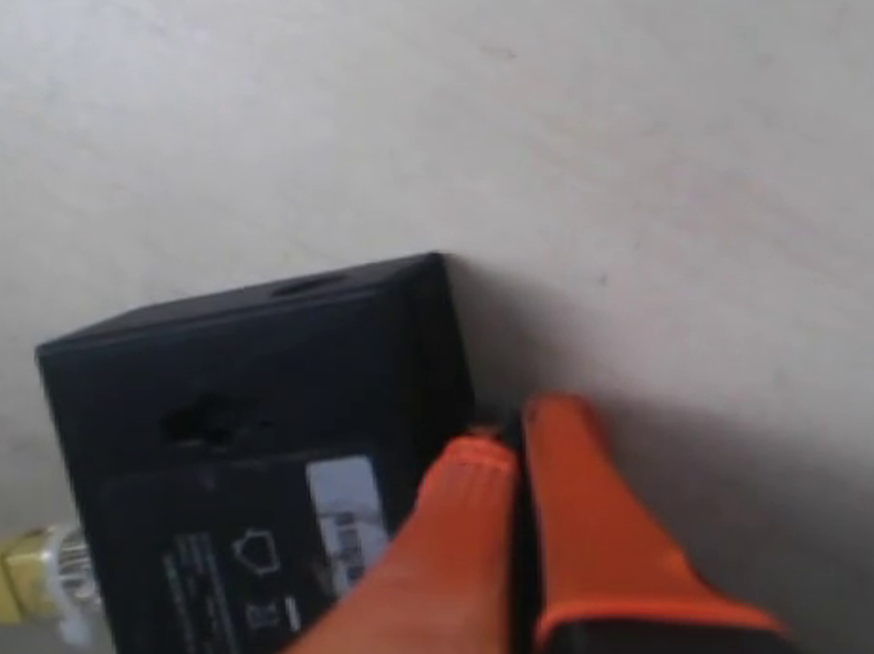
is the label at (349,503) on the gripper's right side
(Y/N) N.
